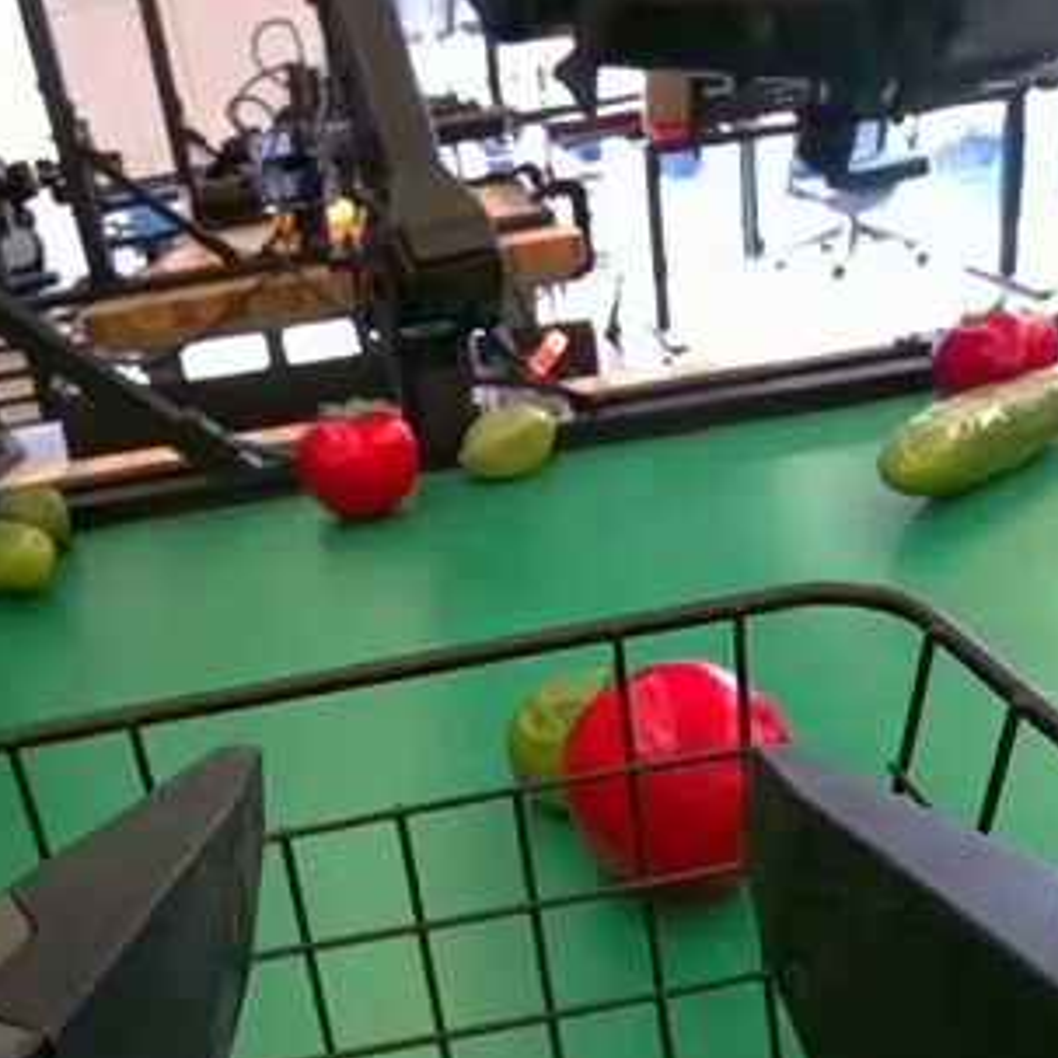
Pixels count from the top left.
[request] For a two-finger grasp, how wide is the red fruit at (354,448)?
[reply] 69 millimetres.
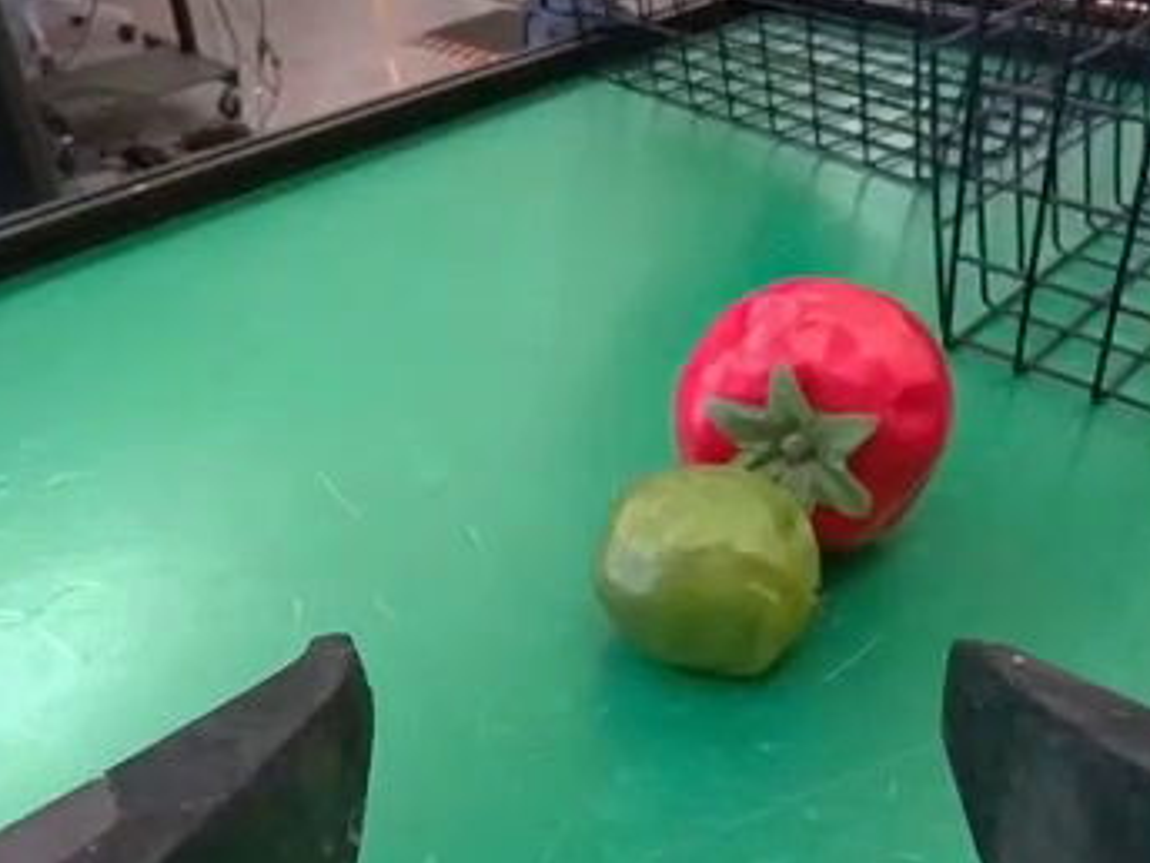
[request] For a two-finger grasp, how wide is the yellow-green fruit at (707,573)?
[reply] 48 millimetres.
